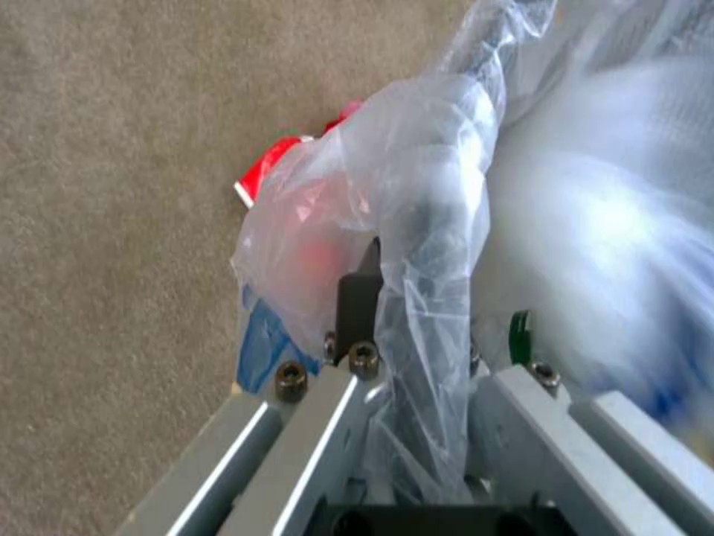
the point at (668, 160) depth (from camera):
16.7cm
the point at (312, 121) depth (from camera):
57.0cm
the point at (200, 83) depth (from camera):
49.8cm
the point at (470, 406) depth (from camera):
9.9cm
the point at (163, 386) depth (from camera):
37.6cm
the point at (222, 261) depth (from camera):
43.9cm
